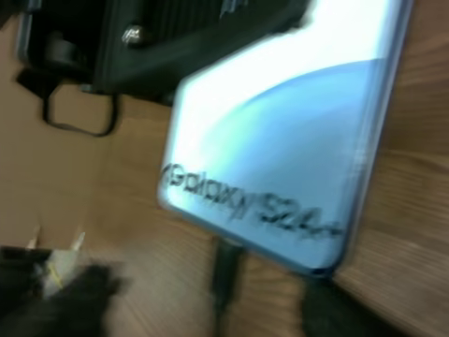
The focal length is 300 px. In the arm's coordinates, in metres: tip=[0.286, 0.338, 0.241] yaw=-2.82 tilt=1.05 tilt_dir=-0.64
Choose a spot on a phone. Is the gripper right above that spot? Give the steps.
Phone: at (287, 140)
Where the gripper would land: (413, 281)
Error right in the picture ~ 0.032 m, after correcting for the viewing angle (in raw pixels, the point is left of the landing spot)
Error up in the picture ~ 0.036 m
Picture right, in the arm's axes = (cos(yaw), sin(yaw)) = (cos(-2.82), sin(-2.82)) = (-0.949, -0.316)
Picture up, in the arm's axes = (-sin(yaw), cos(yaw)) = (0.316, -0.949)
Move = error right * picture right + error up * picture up = 0.032 * (-0.949, -0.316) + 0.036 * (0.316, -0.949) = (-0.019, -0.044) m
New position = tip + move = (0.286, 0.338) + (-0.019, -0.044) = (0.267, 0.294) m
Length of the move = sqrt((-0.019)**2 + (-0.044)**2) = 0.048 m
Lined up (within 0.02 m)? 0.048 >= 0.02, so no
